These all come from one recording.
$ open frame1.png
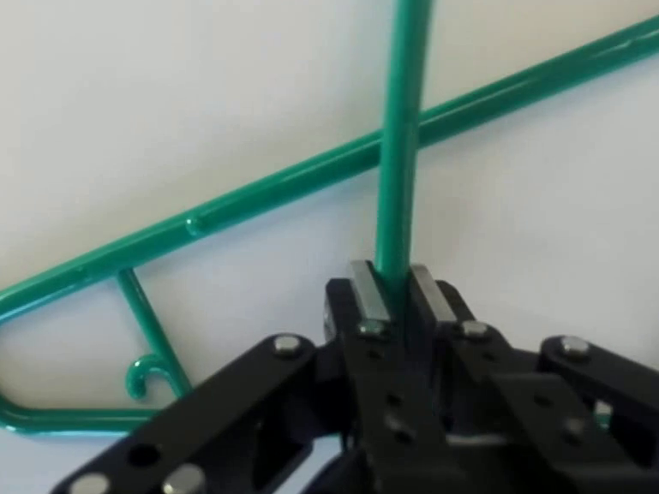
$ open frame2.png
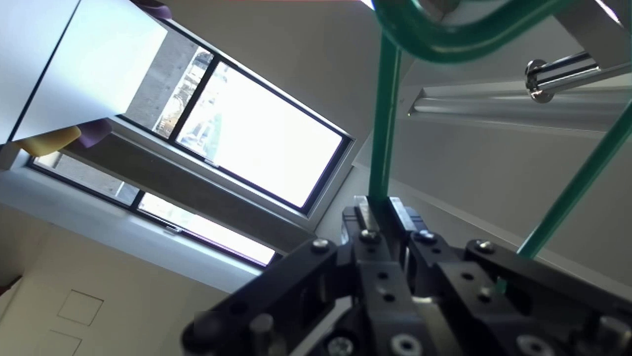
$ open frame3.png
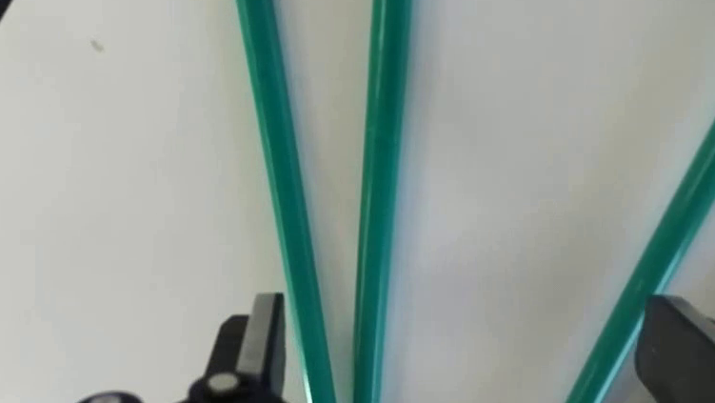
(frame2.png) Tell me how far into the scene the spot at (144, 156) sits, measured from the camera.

approx. 3027 millimeters

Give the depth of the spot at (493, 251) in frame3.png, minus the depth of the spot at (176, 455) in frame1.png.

90 millimeters

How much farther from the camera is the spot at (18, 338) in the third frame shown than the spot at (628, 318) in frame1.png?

35 millimeters

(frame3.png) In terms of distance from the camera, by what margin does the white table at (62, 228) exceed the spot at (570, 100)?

approx. 33 millimeters

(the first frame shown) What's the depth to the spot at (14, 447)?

approx. 177 millimeters

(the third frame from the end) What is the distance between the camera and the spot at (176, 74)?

approx. 154 millimeters

